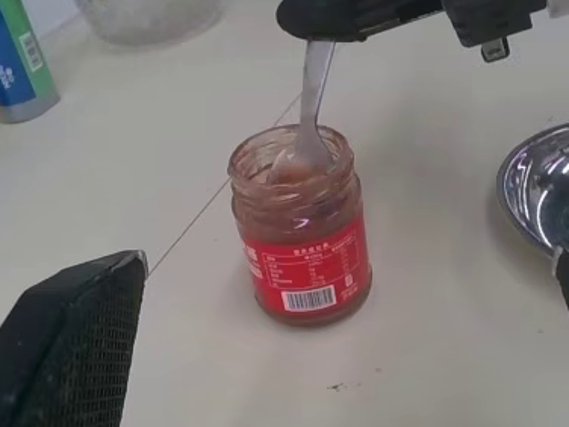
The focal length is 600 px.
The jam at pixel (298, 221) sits 0.250 m from the camera.
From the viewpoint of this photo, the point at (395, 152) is 0.399 m away.
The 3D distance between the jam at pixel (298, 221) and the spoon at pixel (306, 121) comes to 0.049 m.
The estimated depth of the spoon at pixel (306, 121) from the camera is 0.269 m.
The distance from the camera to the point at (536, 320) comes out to 0.268 m.
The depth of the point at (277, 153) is 0.269 m.
